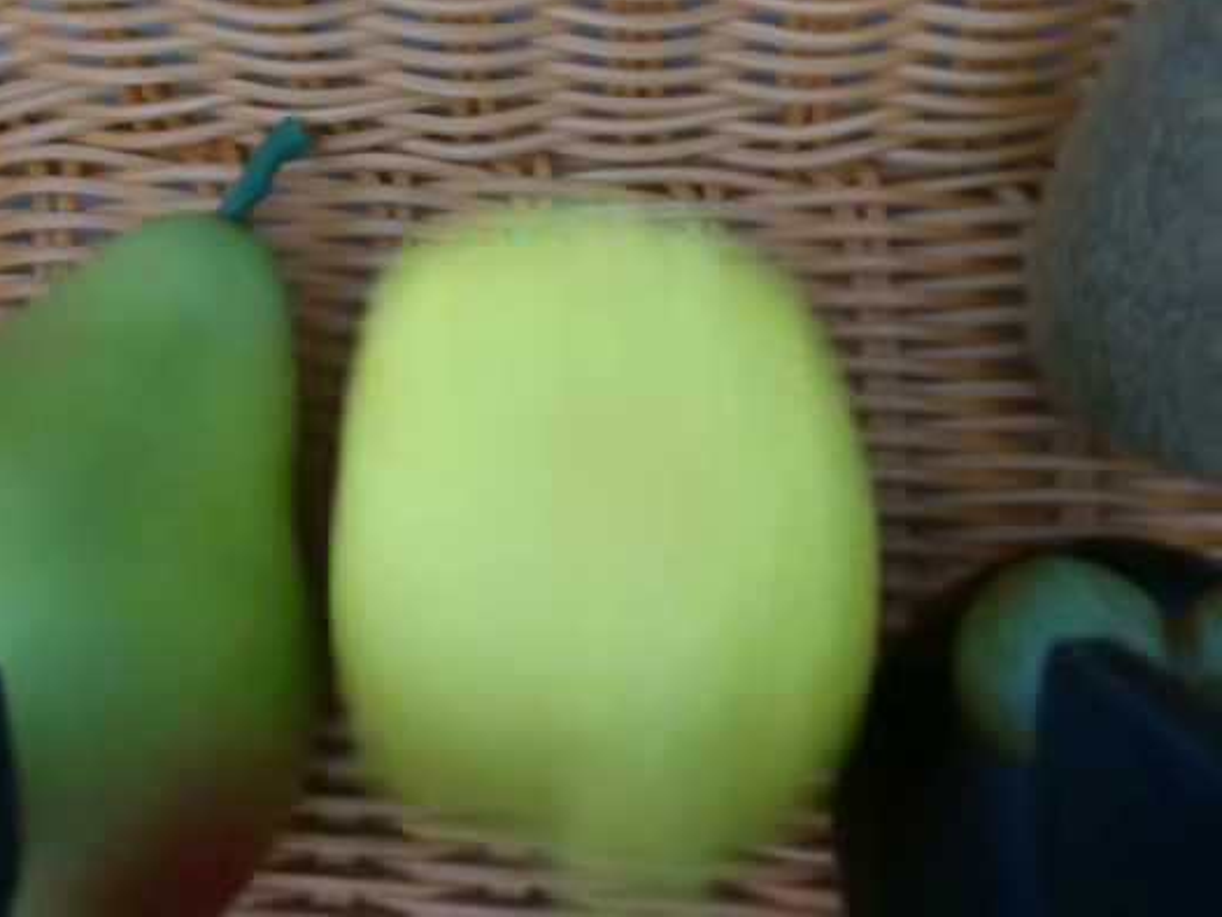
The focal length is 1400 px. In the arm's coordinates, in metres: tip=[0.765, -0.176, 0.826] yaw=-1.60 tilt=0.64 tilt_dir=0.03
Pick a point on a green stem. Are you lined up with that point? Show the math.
Green stem: pixel (252, 185)
Where the gripper would land if lowered vertically: (538, 720)
Error right in the image ≈ -0.047 m
Error up in the image ≈ 0.089 m
Image right, in the arm's axes = (cos(yaw), sin(yaw)) = (cos(-1.60), sin(-1.60)) = (-0.029, -1.000)
Image up, in the arm's axes = (-sin(yaw), cos(yaw)) = (1.000, -0.029)
Move = error right × image right + error up × image up = -0.047 × (-0.029, -1.000) + 0.089 × (1.000, -0.029) = (0.090, 0.044) m
Goal = tip + move = (0.765, -0.176) + (0.090, 0.044) = (0.855, -0.132) m
Distance to move = √(0.090² + 0.044²) = 0.100 m
Lined up (within 0.02 m)? 0.100 ≥ 0.02, so no
